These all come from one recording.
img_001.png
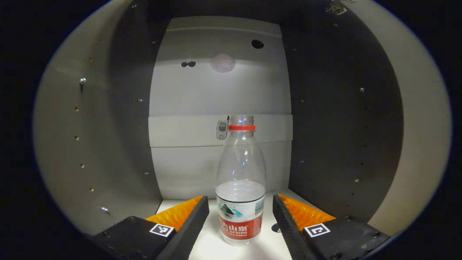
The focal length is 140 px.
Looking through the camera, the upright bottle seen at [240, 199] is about 14.1 centimeters away.
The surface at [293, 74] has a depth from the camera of 31.8 centimeters.
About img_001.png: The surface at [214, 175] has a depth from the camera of 31.9 centimeters.
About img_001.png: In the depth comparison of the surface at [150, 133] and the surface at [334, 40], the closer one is the surface at [334, 40].
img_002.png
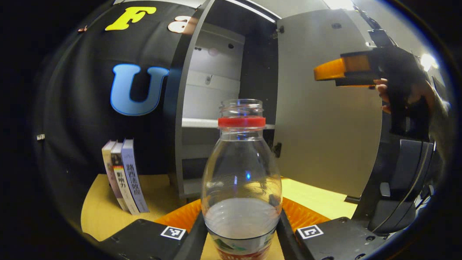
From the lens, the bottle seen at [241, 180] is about 8.0 centimeters away.
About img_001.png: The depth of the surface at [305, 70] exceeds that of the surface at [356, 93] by 12.3 centimeters.
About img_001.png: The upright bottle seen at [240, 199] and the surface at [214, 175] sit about 18.8 centimeters from each other.
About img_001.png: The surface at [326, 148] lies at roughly 22.5 centimeters from the camera.
